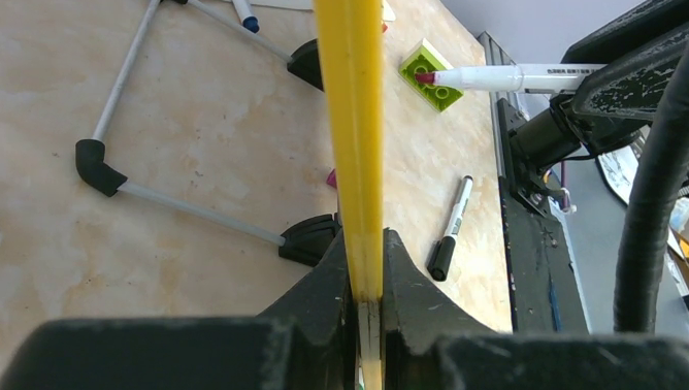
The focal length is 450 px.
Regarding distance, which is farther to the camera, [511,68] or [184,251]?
[184,251]

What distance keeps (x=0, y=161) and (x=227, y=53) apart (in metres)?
0.150

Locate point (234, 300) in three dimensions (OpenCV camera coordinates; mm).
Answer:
(-50, 49, 209)

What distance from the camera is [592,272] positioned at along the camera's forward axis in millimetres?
522

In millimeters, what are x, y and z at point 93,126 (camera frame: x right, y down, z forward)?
(-114, -31, 207)

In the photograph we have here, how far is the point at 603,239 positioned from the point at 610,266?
0.055 m

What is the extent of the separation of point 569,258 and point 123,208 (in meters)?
0.469

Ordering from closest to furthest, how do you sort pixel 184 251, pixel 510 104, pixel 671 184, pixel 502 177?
pixel 671 184 < pixel 184 251 < pixel 502 177 < pixel 510 104

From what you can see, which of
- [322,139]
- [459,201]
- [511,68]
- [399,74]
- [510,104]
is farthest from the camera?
[510,104]

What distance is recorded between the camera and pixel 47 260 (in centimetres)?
16.9

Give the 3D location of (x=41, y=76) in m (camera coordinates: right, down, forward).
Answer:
(-0.134, -0.053, 0.202)

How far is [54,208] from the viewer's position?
0.179 meters

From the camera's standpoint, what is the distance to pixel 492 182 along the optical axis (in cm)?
47.0

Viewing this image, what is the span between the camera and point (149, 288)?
188 mm

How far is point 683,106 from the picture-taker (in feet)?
0.228

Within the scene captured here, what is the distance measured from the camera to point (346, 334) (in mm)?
91

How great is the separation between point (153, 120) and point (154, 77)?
2.9cm

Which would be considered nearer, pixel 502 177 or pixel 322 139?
pixel 322 139

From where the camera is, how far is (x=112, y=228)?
7.48 inches

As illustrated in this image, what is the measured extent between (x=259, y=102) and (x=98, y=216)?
0.421 feet

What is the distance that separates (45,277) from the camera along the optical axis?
16.6cm

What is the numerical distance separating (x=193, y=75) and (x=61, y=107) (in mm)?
78

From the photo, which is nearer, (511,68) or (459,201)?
(511,68)
